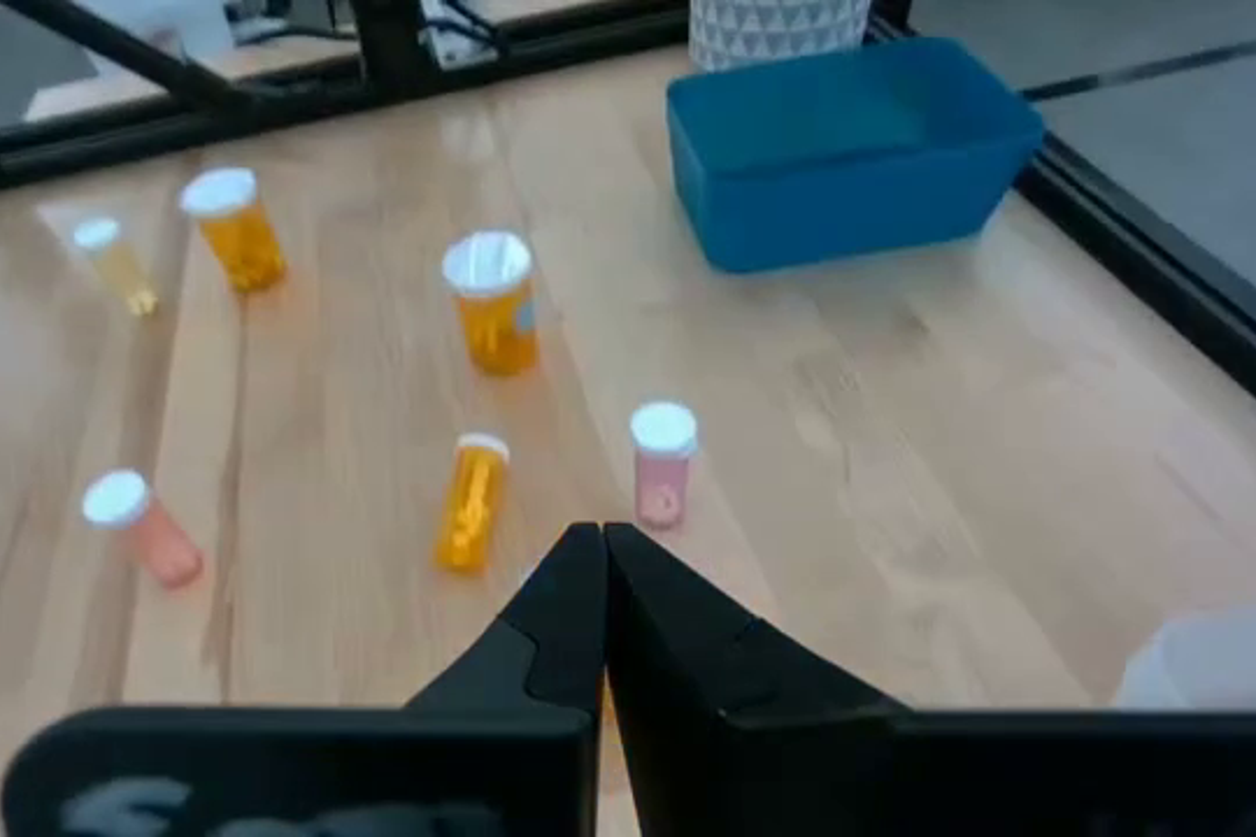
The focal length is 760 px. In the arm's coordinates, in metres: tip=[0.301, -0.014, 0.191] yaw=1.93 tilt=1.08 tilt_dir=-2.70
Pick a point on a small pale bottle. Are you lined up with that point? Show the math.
Small pale bottle: at (119, 503)
Where the gripper would land, going straight down: below the picture
Offset right in the picture ≈ -0.201 m
Offset up in the picture ≈ 0.121 m
Picture right, in the arm's axes = (cos(yaw), sin(yaw)) = (cos(1.93), sin(1.93)) = (-0.352, 0.936)
Picture up, in the arm's axes = (-sin(yaw), cos(yaw)) = (-0.936, -0.352)
Move = offset right * picture right + offset up * picture up = -0.201 * (-0.352, 0.936) + 0.121 * (-0.936, -0.352) = (-0.043, -0.231) m
New position = tip + move = (0.301, -0.014) + (-0.043, -0.231) = (0.258, -0.245) m
Length of the move = sqrt((-0.043)^2 + (-0.231)^2) = 0.235 m
Lined up (within 0.02 m)? 0.235 >= 0.02, so no
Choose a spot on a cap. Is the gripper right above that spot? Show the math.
Cap: at (487, 259)
Where the gripper would land, going straight down: below the picture
Offset right in the picture ≈ -0.050 m
Offset up in the picture ≈ 0.253 m
Picture right, in the arm's axes = (cos(yaw), sin(yaw)) = (cos(1.93), sin(1.93)) = (-0.352, 0.936)
Picture up, in the arm's axes = (-sin(yaw), cos(yaw)) = (-0.936, -0.352)
Move = offset right * picture right + offset up * picture up = -0.050 * (-0.352, 0.936) + 0.253 * (-0.936, -0.352) = (-0.219, -0.136) m
New position = tip + move = (0.301, -0.014) + (-0.219, -0.136) = (0.082, -0.150) m
Length of the move = sqrt((-0.219)^2 + (-0.136)^2) = 0.258 m
Lined up (within 0.02 m)? 0.258 >= 0.02, so no
